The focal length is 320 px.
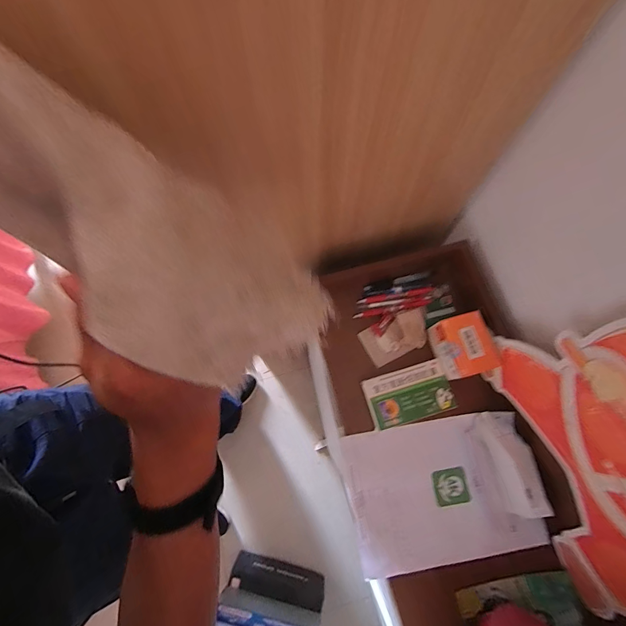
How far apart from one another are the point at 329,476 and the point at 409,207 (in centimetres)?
97.0

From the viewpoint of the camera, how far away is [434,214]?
53.9 centimetres

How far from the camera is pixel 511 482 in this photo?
0.509 metres

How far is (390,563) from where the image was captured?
48.7cm

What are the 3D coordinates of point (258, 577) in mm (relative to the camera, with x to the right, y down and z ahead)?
(-168, 814, 990)

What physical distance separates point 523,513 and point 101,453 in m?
0.676

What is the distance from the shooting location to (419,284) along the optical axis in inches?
23.93

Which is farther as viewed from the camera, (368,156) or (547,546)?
(547,546)

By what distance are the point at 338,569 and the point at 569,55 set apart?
1336 millimetres

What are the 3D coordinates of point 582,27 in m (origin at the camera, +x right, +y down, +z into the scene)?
(0.246, -0.261, 0.294)

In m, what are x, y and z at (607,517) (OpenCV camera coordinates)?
(0.365, 0.253, 0.398)

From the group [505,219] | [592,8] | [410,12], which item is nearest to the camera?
[410,12]

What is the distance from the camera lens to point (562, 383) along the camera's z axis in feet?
1.365

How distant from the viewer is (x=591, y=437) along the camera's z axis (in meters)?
0.391

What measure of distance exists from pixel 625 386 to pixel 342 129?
408 mm

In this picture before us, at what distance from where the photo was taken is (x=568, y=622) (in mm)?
476

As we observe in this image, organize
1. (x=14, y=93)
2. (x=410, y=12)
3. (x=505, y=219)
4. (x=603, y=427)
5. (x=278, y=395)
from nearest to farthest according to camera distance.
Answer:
(x=14, y=93) → (x=410, y=12) → (x=603, y=427) → (x=505, y=219) → (x=278, y=395)

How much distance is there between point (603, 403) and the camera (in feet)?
1.205

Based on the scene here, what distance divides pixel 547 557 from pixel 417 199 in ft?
1.919

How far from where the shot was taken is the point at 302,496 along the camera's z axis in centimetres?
112.5

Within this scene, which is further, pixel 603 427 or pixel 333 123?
pixel 603 427

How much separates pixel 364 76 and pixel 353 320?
377 mm

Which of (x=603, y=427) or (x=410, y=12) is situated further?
(x=603, y=427)
